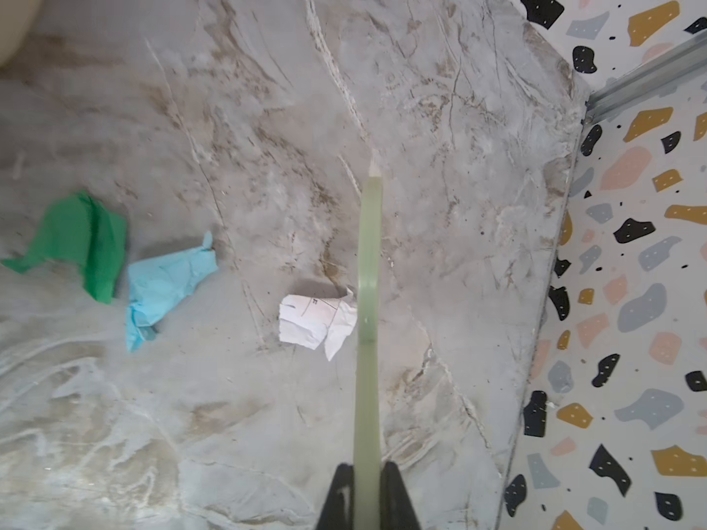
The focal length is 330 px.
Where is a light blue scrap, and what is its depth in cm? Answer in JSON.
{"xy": [168, 285], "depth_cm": 22.3}
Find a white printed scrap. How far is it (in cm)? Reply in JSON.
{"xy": [316, 322], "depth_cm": 26.9}
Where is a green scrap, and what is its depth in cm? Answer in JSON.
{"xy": [76, 239], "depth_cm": 20.5}
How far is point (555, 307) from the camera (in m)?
0.47
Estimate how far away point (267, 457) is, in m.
0.27
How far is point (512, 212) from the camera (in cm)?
39.6
